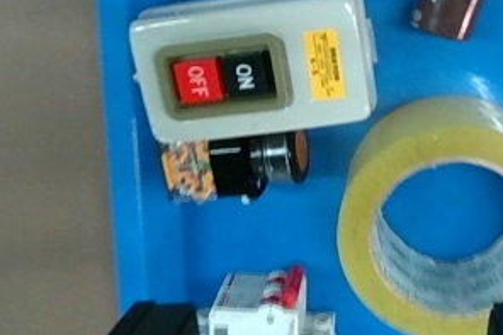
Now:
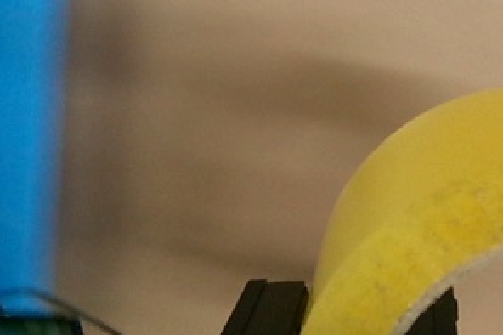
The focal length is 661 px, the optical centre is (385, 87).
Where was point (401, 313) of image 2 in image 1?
moved
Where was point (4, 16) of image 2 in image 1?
out of view
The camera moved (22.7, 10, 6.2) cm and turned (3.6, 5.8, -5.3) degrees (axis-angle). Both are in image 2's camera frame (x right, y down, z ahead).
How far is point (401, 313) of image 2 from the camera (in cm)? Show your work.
Match in image 1: it moved, so can't triangulate
Depth by eye: about 11.4 cm
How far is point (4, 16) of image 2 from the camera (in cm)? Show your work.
Match in image 1: out of view, so can't triangulate
Depth by eye: about 28.0 cm
